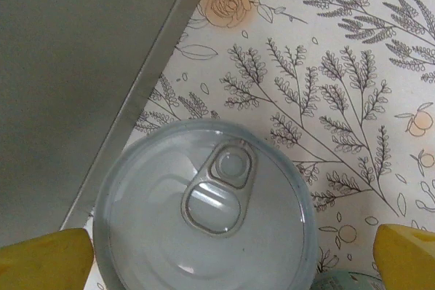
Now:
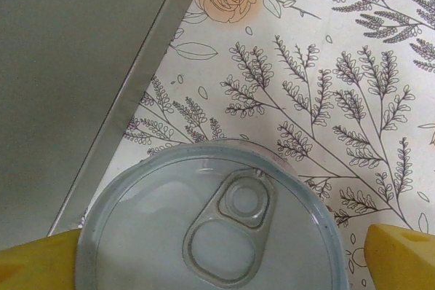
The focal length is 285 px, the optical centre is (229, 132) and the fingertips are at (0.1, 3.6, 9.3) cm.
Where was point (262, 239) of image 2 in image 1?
[246, 196]
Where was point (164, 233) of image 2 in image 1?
[165, 194]
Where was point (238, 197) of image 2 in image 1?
[226, 163]
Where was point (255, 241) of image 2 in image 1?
[240, 198]
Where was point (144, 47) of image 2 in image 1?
[153, 49]
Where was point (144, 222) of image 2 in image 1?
[149, 186]
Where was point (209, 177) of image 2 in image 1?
[202, 147]
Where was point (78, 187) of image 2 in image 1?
[94, 174]
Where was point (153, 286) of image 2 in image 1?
[157, 239]
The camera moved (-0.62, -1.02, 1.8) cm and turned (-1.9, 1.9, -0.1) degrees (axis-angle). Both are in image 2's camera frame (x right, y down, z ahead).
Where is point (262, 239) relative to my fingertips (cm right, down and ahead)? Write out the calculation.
Match in image 1: (246, 196)
Lens distortion: small
Without the rotation = (246, 196) rotated by (1.9, -1.9, 0.1) degrees = (236, 186)
Shift in y = 186 - 239 = -53 px
Pixels from centre = 186 - 132 = 54 px
Depth = (focal length * move down - pixels from centre * move ahead) / shift = (285 * (-1.02) - 54 * 1.8) / (-53) = (-290.7 - 97.2) / (-53) = -387.9 / (-53) = 7.3 cm
Right of the camera = (x - centre x) * depth / focal length = (262 - 229) * 7.3 / 285 = 0.8 cm
Down from the camera = (y - centre y) * depth / focal length = (239 - 132) * 7.3 / 285 = 2.7 cm
From the fingertips = (right, down, depth) - fingertips = (0.8, 2.7, 7.3) - (0.1, 3.6, 9.3) = (0.7, -0.9, -2.0) cm
Between the fingers? maybe
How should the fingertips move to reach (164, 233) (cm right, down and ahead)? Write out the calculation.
Match in image 1: (165, 194)
Lens distortion: small
Without the rotation = (165, 194) rotated by (1.9, -1.9, 0.1) degrees = (155, 185)
Shift in y = 185 - 233 = -48 px
Pixels from centre = 185 - 132 = 53 px
Depth = (focal length * move down - pixels from centre * move ahead) / shift = (285 * (-1.02) - 53 * 1.8) / (-48) = (-290.7 - 95.4) / (-48) = -386.1 / (-48) = 8.0 cm
Right of the camera = (x - centre x) * depth / focal length = (164 - 229) * 8.0 / 285 = -1.8 cm
Down from the camera = (y - centre y) * depth / focal length = (233 - 132) * 8.0 / 285 = 2.8 cm
From the fingertips = (right, down, depth) - fingertips = (-1.8, 2.8, 8.0) - (0.1, 3.6, 9.3) = (-1.9, -0.8, -1.3) cm
Between the fingers? maybe
